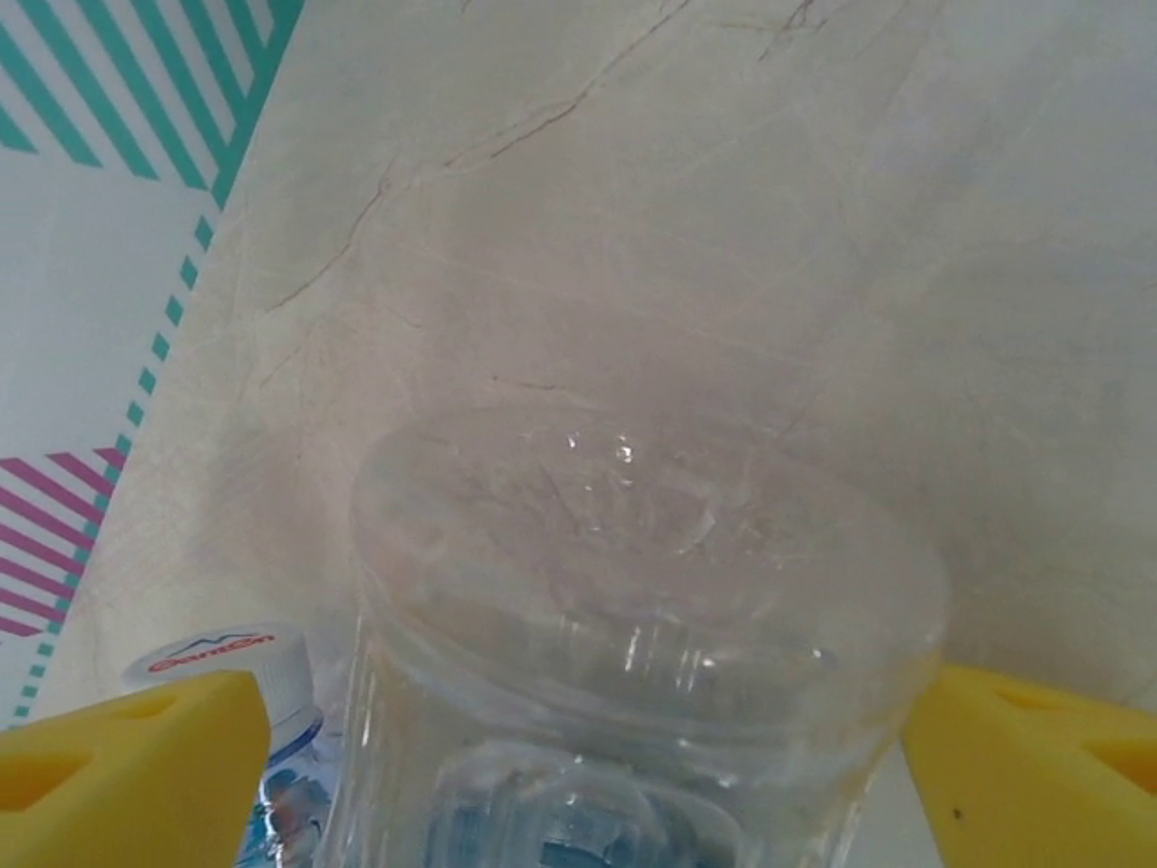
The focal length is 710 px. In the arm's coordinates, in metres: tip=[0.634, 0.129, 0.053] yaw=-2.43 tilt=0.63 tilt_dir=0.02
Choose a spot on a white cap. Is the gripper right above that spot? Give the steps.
White cap: pixel (263, 650)
Going straight down, the gripper lands at: (637, 659)
Gap right in the picture ~ -0.066 m
Gap up in the picture ~ -0.005 m
Picture right, in the arm's axes = (cos(yaw), sin(yaw)) = (cos(-2.43), sin(-2.43)) = (-0.757, -0.653)
Picture up, in the arm's axes = (-sin(yaw), cos(yaw)) = (0.653, -0.757)
Move = gap right * picture right + gap up * picture up = -0.066 * (-0.757, -0.653) + (-0.005) * (0.653, -0.757) = (0.047, 0.047) m
Goal = tip + move = (0.634, 0.129) + (0.047, 0.047) = (0.681, 0.176) m
Distance to move = sqrt(0.047**2 + 0.047**2) = 0.066 m
Lined up (within 0.02 m)? 0.066 >= 0.02, so no
